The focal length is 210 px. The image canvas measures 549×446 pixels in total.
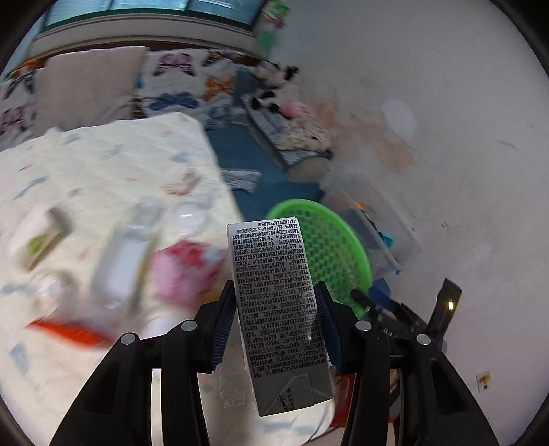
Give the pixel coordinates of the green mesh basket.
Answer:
(338, 254)

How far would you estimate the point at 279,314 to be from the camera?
0.099 metres

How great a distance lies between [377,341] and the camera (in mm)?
64

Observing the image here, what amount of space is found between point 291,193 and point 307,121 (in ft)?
1.395

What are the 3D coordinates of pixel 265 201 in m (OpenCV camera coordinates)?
(-0.036, -0.135, 0.882)

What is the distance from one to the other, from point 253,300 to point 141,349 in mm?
58

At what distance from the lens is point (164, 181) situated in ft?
1.087

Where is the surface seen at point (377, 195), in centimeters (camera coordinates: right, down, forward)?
(49.8, -18.5, 91.8)

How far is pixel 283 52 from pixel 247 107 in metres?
0.572

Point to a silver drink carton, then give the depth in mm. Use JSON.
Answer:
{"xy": [278, 308], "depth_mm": 100}

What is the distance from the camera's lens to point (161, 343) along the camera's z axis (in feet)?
0.217

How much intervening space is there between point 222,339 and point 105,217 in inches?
11.42

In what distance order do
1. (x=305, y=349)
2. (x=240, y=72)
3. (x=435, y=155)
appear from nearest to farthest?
(x=305, y=349), (x=435, y=155), (x=240, y=72)

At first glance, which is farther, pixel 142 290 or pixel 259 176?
pixel 259 176

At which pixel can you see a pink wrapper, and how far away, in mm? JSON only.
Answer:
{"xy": [182, 271], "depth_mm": 208}

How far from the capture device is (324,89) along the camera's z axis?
39.62 inches

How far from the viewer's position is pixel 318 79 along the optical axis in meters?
1.004

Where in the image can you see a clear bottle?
[127, 257]

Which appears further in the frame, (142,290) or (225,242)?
(225,242)

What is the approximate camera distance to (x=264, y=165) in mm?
1049

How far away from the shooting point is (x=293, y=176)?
105.4 cm
